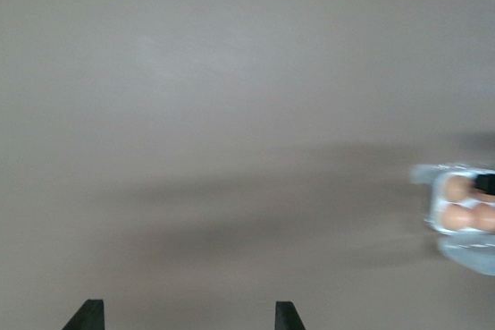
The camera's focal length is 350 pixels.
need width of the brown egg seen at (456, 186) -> 3.8 cm wide.
